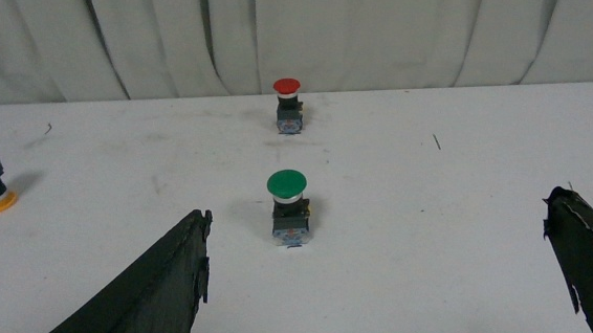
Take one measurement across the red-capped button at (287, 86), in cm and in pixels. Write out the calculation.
Physical size ≈ 3.7 cm
Edge pixels: (273, 86), (300, 86)
Size in pixels = 300 - 273 = 27 px
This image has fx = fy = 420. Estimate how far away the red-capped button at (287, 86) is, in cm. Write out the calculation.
Depth = focal length × physical size / size in pixels = 420 × 3.7 / 27 = 57.6 cm
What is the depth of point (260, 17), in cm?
61.7
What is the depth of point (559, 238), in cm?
9.5
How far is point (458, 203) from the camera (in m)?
0.48
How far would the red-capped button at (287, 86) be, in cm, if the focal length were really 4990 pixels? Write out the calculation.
Depth = focal length × physical size / size in pixels = 4990 × 3.7 / 27 = 683.8 cm
